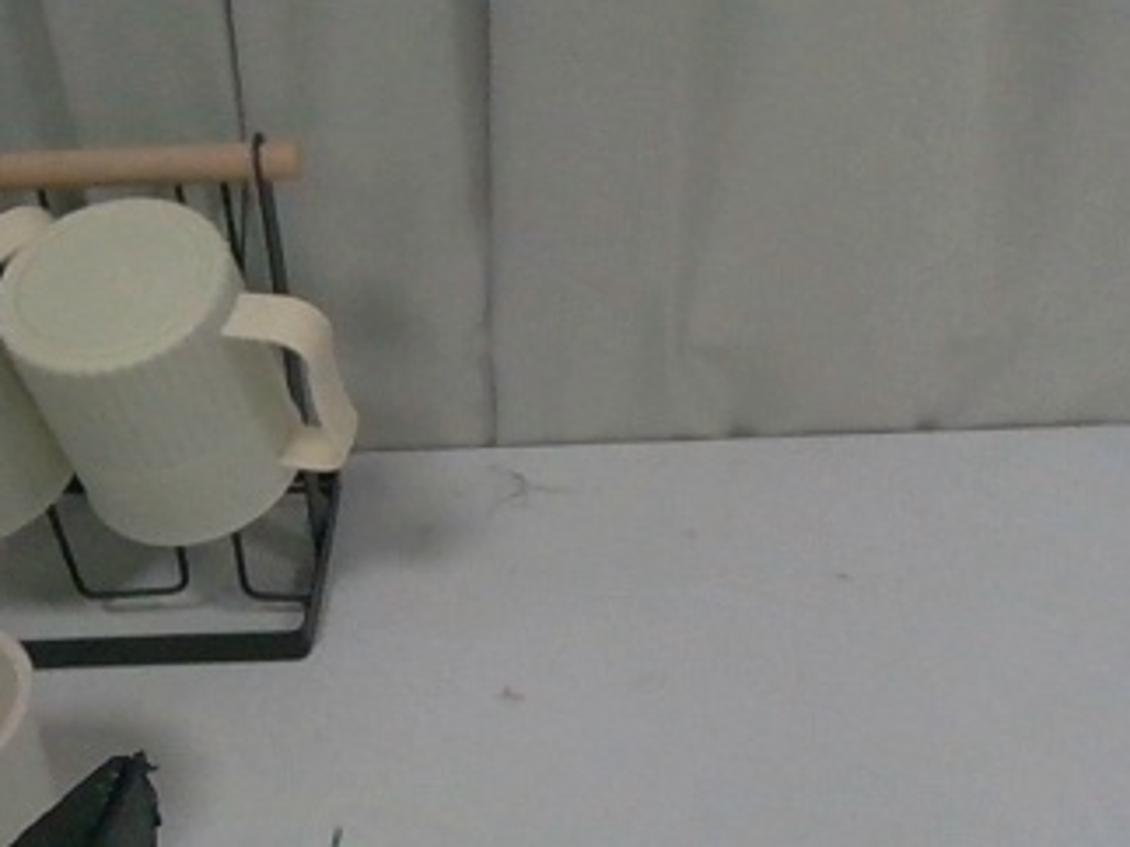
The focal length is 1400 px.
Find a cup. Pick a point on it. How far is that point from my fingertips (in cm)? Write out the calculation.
Where the fingertips would meet: pixel (664, 764), depth ≈ 10.0 cm
Cup: pixel (145, 348), depth ≈ 42.2 cm
Ahead = object depth - fingertip depth = 42.2 - 10.0 = 32.2 cm
Right of the fingertips ≈ -13.2 cm
Down from the fingertips ≈ -5.4 cm
Distance = sqrt(ahead^2 + right^2 + down^2) = sqrt(32.2^2 + (-13.2)^2 + (-5.4)^2) = 35.2 cm
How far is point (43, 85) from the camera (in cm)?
54.1
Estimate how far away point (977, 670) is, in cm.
51.5
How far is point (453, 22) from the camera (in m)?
0.528
